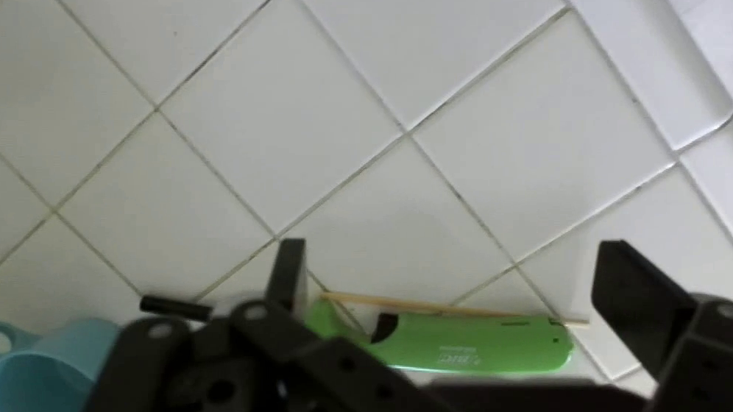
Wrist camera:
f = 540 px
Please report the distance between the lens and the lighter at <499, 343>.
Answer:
around 34.7 cm
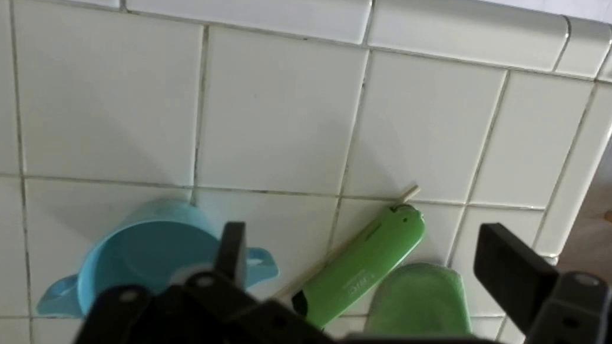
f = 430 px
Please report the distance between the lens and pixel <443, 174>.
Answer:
around 34.7 cm
